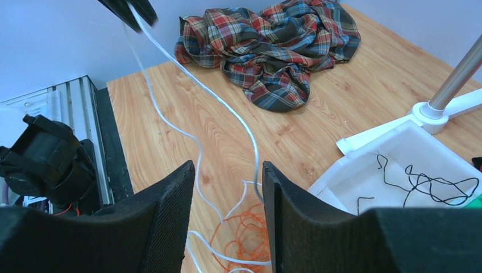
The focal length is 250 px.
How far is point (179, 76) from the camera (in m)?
0.57
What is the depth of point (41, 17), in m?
0.47
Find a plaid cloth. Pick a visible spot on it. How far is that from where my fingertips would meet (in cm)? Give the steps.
Where the fingertips would meet: pixel (228, 167), depth ≈ 14.9 cm
Plaid cloth: pixel (290, 41), depth ≈ 52.5 cm
Forward = object depth − fingertip depth = 52.5 − 14.9 = 37.6 cm
Right of the fingertips ≈ 11.7 cm
Down from the fingertips ≈ -22.2 cm
Total distance = √(forward² + right² + down²) = √(37.6² + 11.7² + (-22.2)²) = 45.2 cm
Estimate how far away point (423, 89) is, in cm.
50.1
